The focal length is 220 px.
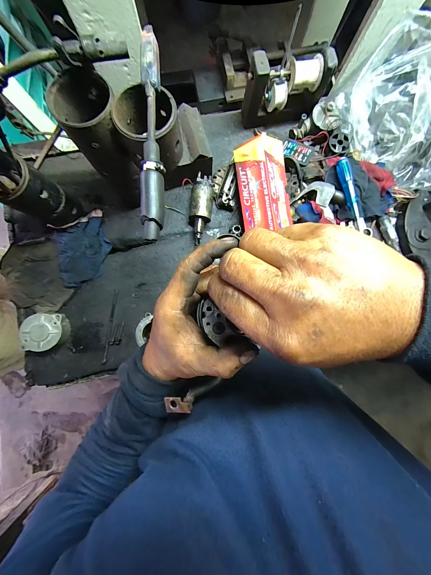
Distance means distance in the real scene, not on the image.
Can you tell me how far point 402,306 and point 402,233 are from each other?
1.743ft

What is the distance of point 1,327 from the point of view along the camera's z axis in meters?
0.672

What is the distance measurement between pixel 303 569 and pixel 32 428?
1.697 m

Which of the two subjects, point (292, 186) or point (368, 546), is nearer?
point (368, 546)

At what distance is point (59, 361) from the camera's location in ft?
1.632

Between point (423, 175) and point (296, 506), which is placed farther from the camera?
point (423, 175)

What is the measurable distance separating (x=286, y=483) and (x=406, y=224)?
1.936ft

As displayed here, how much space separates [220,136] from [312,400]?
23.25 inches

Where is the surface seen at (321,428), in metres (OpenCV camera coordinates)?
(0.092, 0.122, 0.190)

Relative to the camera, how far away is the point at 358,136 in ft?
1.589

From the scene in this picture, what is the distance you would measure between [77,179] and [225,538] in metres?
0.701

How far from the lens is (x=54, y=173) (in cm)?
54.7

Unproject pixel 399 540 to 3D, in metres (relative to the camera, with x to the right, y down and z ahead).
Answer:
(0.102, 0.141, 0.123)

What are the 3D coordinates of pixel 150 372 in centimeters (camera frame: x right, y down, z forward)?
(-6.8, 8.8, 22.9)

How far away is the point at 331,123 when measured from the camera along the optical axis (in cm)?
49.2

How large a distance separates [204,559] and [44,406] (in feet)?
5.248

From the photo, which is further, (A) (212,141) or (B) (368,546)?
(A) (212,141)

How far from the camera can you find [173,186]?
528 mm

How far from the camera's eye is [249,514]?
0.146 metres

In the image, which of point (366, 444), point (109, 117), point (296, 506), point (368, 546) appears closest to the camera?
point (368, 546)

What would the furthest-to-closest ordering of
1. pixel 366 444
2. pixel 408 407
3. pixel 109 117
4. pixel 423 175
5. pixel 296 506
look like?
pixel 408 407
pixel 423 175
pixel 109 117
pixel 366 444
pixel 296 506

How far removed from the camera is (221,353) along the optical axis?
0.592ft

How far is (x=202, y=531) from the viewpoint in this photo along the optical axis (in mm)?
132
